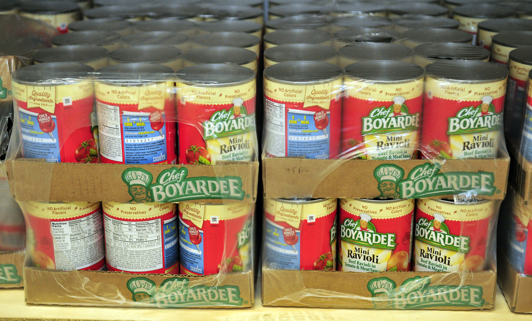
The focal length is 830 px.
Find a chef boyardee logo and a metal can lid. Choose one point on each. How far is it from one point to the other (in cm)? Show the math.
Chef boyardee logo: at (179, 186), depth ~ 77.4 cm
Metal can lid: at (466, 71), depth ~ 78.9 cm
Gap across the image ~ 29.2 cm
Depth gap = 78.9 - 77.4 = 1.5 cm
Total distance = sqrt(gap across the image**2 + depth gap**2) = sqrt(29.2**2 + 1.5**2) = 29.2 cm
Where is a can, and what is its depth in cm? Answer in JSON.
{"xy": [137, 114], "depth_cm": 75.2}
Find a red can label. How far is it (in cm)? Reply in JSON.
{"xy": [217, 123], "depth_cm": 75.3}
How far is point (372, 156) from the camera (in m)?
0.777
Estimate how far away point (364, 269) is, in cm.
81.5
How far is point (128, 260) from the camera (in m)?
0.806
